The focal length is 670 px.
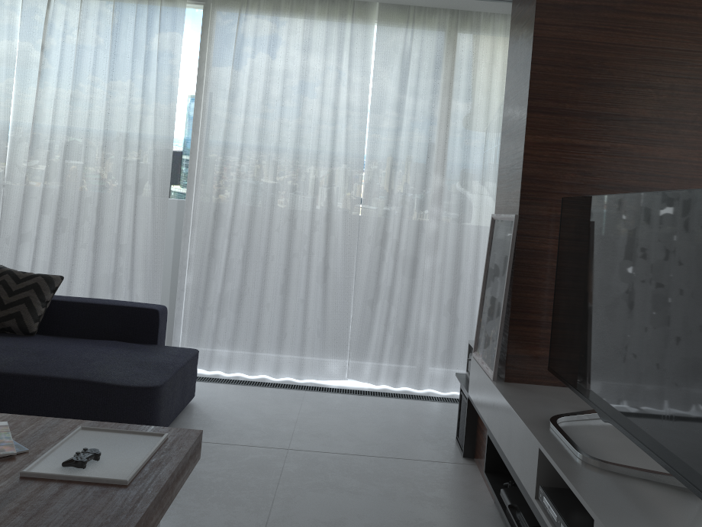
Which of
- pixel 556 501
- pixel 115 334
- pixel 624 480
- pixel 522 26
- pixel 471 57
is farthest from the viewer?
pixel 471 57

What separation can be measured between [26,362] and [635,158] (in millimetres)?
2909

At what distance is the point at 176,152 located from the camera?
4633mm

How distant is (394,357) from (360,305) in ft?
1.35

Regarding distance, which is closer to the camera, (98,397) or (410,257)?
(98,397)

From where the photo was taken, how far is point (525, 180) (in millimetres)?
2799

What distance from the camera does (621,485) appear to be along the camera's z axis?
6.00ft

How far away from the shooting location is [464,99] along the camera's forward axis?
4.42 meters

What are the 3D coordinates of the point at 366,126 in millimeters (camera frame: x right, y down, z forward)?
(104, -916, 4449)

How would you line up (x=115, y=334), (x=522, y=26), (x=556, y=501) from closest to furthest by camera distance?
(x=556, y=501)
(x=522, y=26)
(x=115, y=334)

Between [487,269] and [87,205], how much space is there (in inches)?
110

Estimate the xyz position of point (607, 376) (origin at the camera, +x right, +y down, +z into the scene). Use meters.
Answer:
(0.80, 0.35, 2.14)

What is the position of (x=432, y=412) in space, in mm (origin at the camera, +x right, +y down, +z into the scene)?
(487, 886, 4124)

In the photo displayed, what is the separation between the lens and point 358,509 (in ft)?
9.02

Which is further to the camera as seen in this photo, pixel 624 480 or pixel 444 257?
pixel 444 257

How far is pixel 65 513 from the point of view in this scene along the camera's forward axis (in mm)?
1783

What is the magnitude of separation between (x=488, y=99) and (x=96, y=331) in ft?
9.32

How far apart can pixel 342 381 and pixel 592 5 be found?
2908 millimetres

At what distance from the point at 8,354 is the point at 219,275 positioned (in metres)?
1.48

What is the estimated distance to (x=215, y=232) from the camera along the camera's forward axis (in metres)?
4.47

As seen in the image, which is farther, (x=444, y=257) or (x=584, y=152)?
(x=444, y=257)

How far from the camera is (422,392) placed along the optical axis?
457 centimetres

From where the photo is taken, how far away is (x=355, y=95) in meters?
4.45
